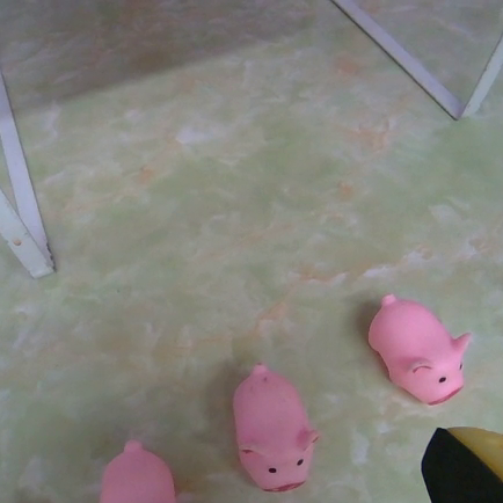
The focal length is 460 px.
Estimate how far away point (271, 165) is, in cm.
28.5
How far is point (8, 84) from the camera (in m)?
0.342
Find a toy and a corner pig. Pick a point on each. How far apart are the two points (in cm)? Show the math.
Toy: at (277, 437), depth ≈ 17.8 cm
Corner pig: at (421, 356), depth ≈ 19.2 cm
Gap in the image plane ≈ 7.0 cm
Depth gap = 19.2 - 17.8 = 1.4 cm
Total distance = √(gap in the image plane² + depth gap²) = √(7.0² + 1.4²) = 7.1 cm
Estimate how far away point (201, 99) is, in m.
0.321
